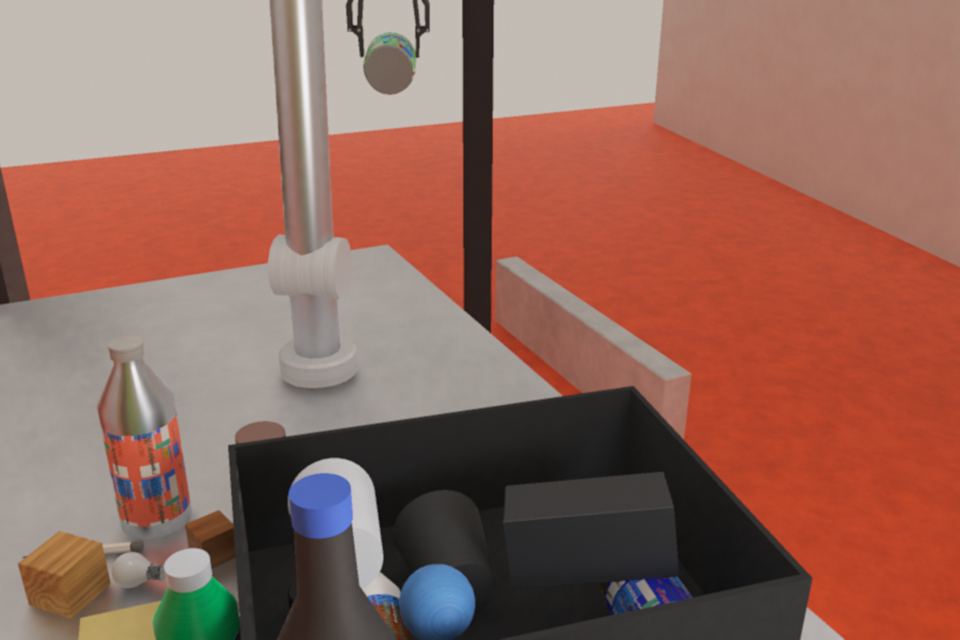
**please estimate depth for the cube seen at [64, 574]
[inches] Just the number.**
29.7

**Identify the one closer to the camera: the ball seen at [436, 603] or the cup seen at [446, 539].**
ball

**Is point [600, 467] more than 70 in from where the picture was taken? Answer yes or no.**
no

**Give me the depth of the box seen at [590, 531]. [inches] Just the number.**
27.7

**What's the z-distance of point [317, 381] from the camera, in inches? Just the number.**
44.7

**distance camera point [612, 623]
[inches] Just the number.**
23.8

**If I drew a straight line from point [327, 305] to the cube seen at [64, 574], how long would it be, in inches? Just the number.**
18.3

